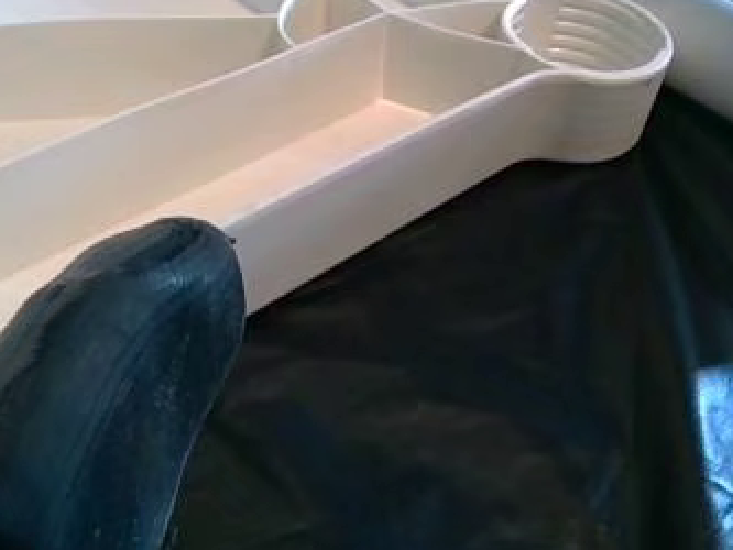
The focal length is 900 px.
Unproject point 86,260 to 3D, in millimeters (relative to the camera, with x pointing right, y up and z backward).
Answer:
(-25, 1, -83)

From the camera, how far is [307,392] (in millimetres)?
200

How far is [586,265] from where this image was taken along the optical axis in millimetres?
228

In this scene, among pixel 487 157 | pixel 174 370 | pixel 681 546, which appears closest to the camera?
pixel 174 370

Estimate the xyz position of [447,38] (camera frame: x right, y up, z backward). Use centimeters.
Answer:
(2.3, 6.7, -24.6)

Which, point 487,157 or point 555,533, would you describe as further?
point 487,157

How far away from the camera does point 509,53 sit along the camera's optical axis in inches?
9.48

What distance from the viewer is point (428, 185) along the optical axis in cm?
23.1

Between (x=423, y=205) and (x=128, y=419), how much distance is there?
0.560ft

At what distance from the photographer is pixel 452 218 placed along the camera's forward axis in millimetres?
238

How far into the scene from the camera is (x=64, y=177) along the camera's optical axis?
0.201 metres

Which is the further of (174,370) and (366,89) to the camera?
(366,89)

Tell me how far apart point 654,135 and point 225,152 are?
0.423 ft

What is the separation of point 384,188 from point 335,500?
77 millimetres

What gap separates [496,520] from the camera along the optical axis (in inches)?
7.03

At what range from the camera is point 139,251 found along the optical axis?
8.5cm

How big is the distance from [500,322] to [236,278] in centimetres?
12.9

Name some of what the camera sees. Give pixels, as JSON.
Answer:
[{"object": "round threaded socket", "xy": [584, 53]}]
